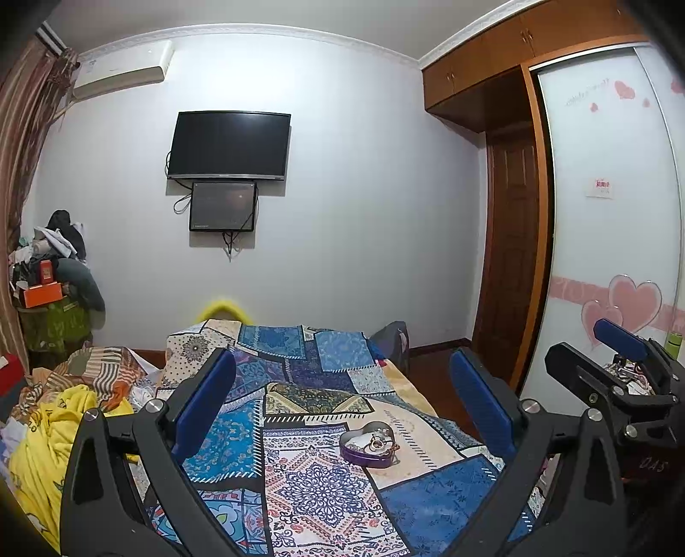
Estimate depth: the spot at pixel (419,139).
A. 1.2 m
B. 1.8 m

B

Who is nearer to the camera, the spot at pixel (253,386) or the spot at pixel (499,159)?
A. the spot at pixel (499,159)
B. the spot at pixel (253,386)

B

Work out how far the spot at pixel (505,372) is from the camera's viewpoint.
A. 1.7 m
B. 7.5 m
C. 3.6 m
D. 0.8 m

A

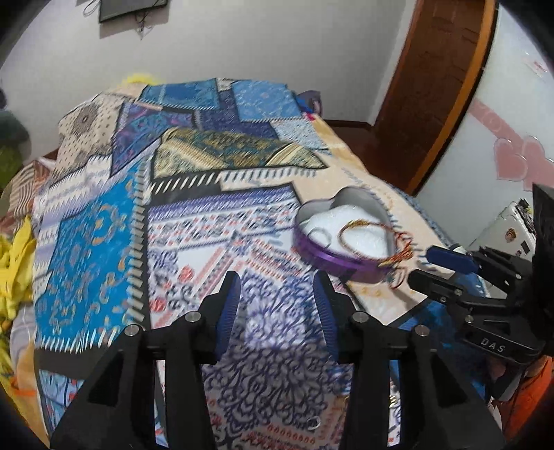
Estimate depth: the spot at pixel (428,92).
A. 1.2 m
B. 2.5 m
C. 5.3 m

A

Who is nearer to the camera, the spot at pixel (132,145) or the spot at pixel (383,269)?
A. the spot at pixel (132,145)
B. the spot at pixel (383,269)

B

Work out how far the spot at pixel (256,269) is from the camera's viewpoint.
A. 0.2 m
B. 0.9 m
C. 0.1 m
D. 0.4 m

A

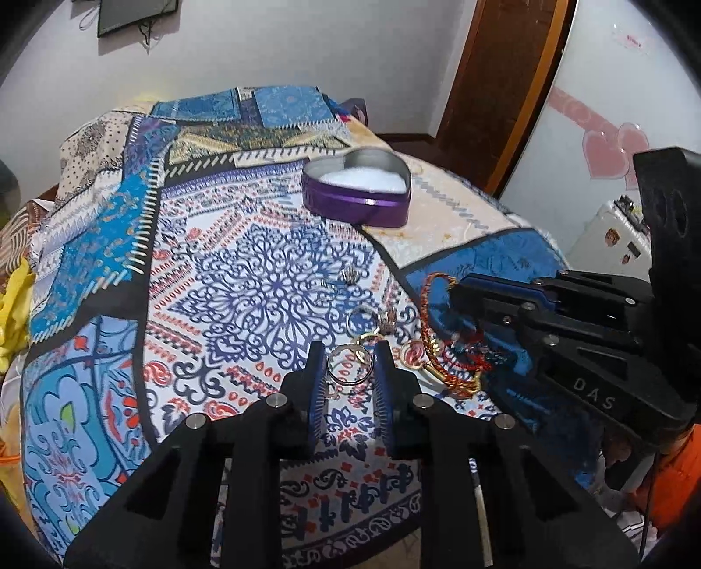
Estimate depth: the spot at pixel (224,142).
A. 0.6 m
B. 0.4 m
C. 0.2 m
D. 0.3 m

D

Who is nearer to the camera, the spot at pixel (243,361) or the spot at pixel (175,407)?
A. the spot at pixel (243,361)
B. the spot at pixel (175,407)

B

